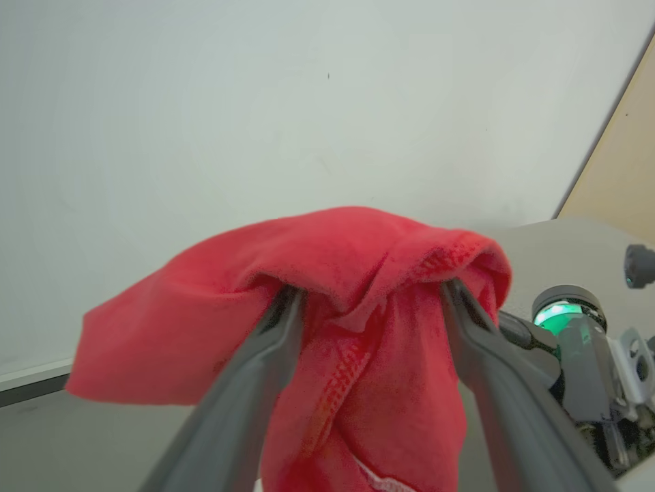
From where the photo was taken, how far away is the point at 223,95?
55.4 cm

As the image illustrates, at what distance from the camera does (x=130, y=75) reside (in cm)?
48.3

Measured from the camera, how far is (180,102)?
0.529 meters

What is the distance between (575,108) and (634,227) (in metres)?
0.575

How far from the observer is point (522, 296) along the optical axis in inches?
21.65

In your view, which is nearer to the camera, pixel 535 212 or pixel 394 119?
pixel 394 119

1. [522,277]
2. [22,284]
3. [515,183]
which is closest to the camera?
[22,284]

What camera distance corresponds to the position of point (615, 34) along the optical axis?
3.432ft

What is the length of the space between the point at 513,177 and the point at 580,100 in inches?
15.99

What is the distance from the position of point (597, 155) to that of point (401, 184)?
1095 mm

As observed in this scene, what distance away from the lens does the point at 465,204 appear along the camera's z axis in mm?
1068

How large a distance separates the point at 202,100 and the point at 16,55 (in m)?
0.216

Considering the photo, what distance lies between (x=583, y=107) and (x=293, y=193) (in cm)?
123.7

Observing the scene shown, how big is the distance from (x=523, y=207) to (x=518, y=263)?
0.788 metres

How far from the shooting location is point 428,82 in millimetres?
749

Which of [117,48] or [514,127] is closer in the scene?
[117,48]

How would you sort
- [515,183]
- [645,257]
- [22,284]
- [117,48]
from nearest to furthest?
1. [645,257]
2. [117,48]
3. [22,284]
4. [515,183]

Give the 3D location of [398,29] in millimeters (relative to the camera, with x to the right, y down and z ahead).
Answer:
(140, -426, 649)

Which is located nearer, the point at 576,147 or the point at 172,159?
the point at 172,159

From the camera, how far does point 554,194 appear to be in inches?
55.92

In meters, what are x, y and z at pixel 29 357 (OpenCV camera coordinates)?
(-0.505, 0.190, 0.589)

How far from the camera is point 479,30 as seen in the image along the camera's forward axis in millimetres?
750

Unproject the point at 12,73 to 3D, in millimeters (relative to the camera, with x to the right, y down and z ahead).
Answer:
(-374, -205, 421)
